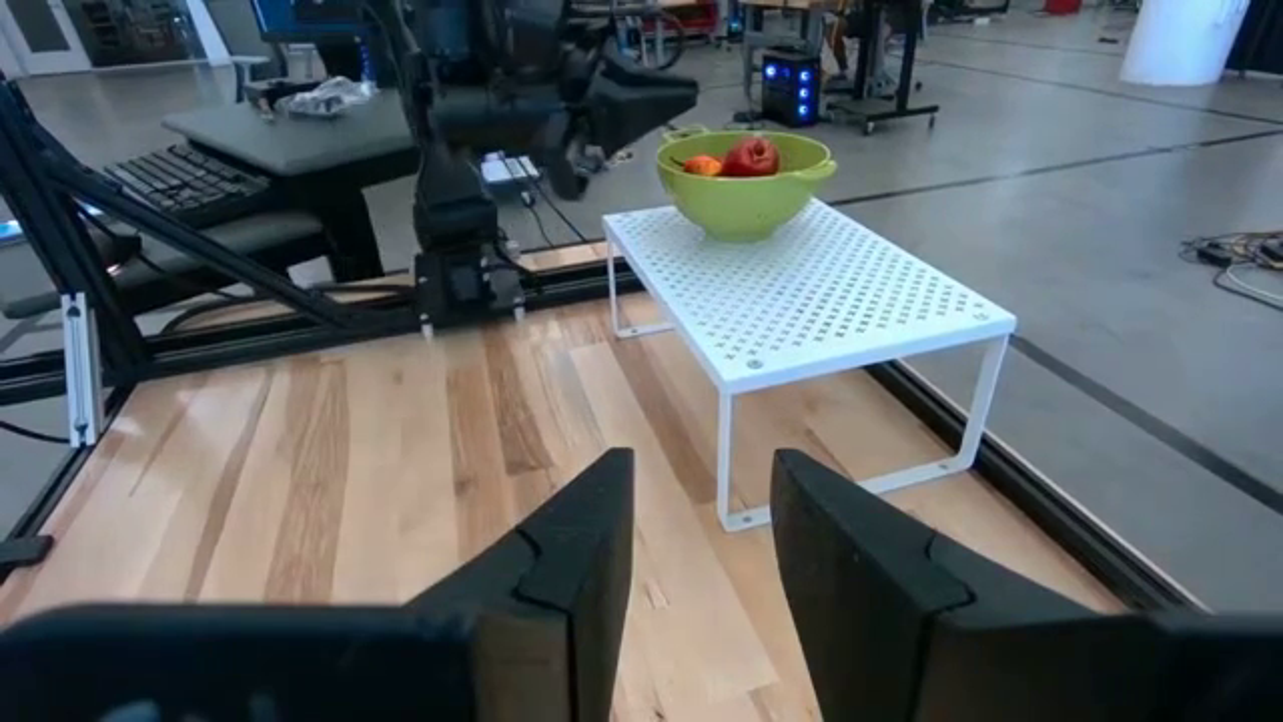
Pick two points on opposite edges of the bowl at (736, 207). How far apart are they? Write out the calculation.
True span ≈ 12.6 cm
Opposite edges: (662, 180), (814, 191)
Apparent span = √((814 − 662)² + (191 − 180)²) = 152 px
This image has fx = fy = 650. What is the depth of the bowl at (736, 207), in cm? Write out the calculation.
Depth = focal length × true span ÷ apparent span = 650 × 12.6 ÷ 152 = 53.9 cm
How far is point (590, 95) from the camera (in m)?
0.475
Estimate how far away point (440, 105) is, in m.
0.504
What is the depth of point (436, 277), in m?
0.728
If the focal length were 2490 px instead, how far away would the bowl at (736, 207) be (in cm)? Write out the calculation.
Depth = focal length × true span ÷ apparent span = 2490 × 12.6 ÷ 152 = 206.4 cm
